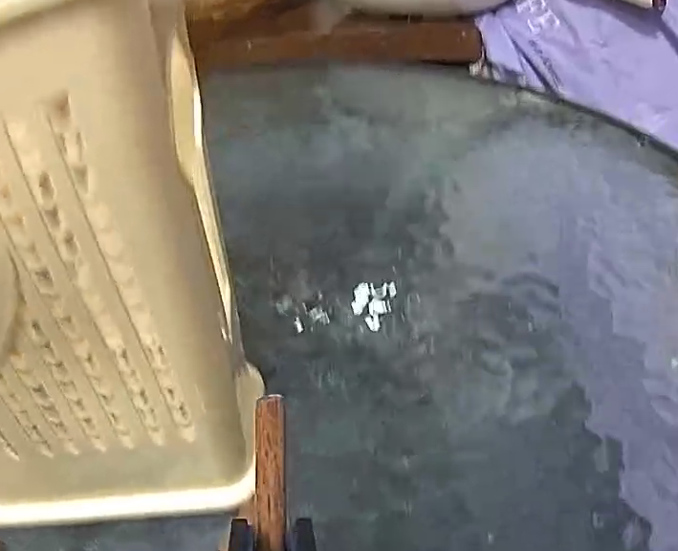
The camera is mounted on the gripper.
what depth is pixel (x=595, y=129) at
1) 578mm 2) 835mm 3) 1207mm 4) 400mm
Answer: 4
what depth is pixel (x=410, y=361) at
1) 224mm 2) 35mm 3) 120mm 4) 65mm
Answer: 1
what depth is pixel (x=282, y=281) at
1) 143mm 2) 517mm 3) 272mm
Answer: 3
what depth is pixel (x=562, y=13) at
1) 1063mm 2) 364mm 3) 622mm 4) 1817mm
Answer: 3
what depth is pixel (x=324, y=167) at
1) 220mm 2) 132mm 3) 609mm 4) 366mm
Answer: 4
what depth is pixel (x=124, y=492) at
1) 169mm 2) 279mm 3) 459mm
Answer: 1
